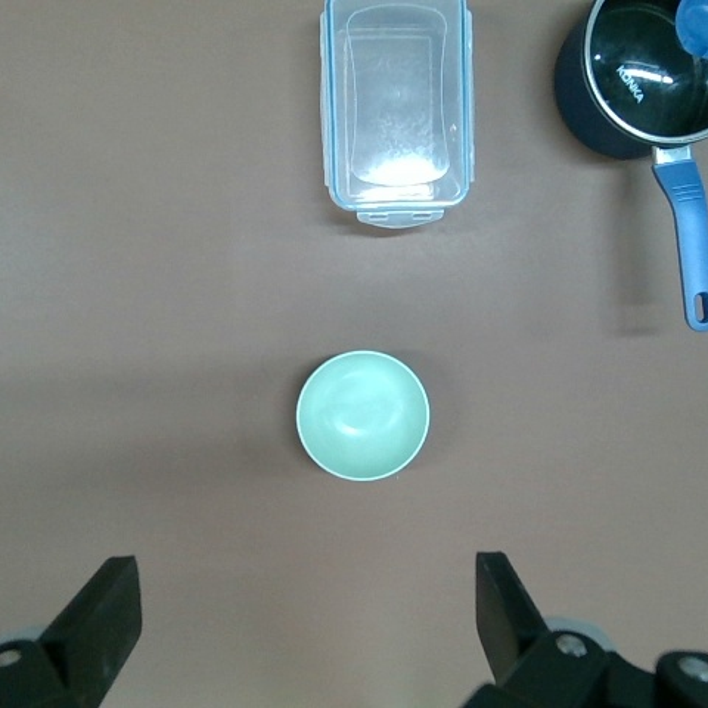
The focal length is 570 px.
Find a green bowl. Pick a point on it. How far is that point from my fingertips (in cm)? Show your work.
Where the fingertips would meet: pixel (308, 564), depth ≈ 16.4 cm
Green bowl: pixel (362, 415), depth ≈ 62.5 cm
Ahead = object depth − fingertip depth = 62.5 − 16.4 = 46.1 cm
Right of the fingertips ≈ 2.8 cm
Down from the fingertips ≈ 0.5 cm
Total distance = √(ahead² + right² + down²) = √(46.1² + 2.8² + 0.5²) = 46.2 cm
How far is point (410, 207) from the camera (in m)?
0.53
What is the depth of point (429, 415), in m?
0.63
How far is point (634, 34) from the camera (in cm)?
50.2
